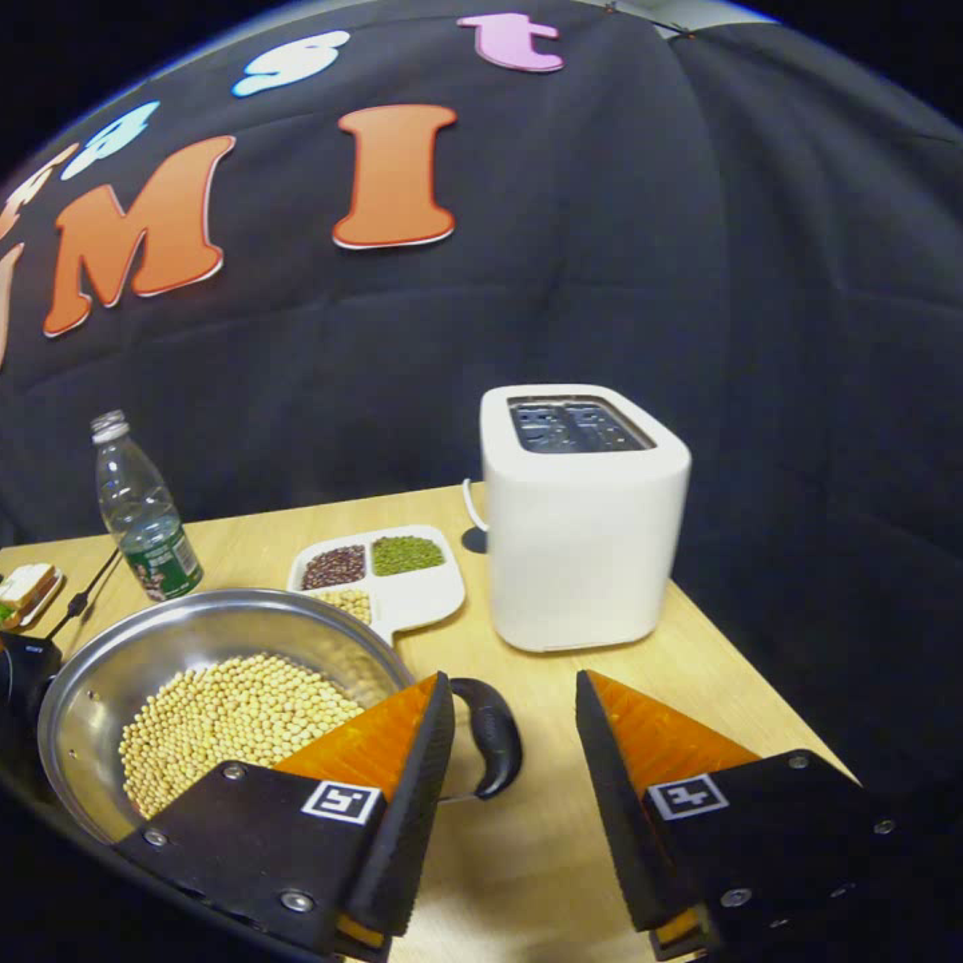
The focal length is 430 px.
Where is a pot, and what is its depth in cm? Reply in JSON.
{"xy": [185, 642], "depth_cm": 22.4}
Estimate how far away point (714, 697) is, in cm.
22.4
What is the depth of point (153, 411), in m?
0.422
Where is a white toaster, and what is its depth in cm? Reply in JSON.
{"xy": [582, 515], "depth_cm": 21.9}
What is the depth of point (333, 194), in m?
0.383
